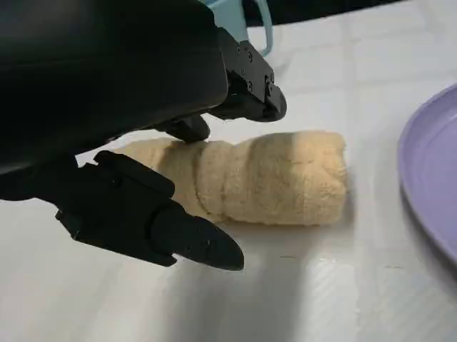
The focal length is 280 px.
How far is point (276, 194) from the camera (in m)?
0.168
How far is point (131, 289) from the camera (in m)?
0.202
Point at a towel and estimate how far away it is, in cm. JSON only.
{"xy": [264, 179], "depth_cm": 17.0}
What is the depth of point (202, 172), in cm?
18.1
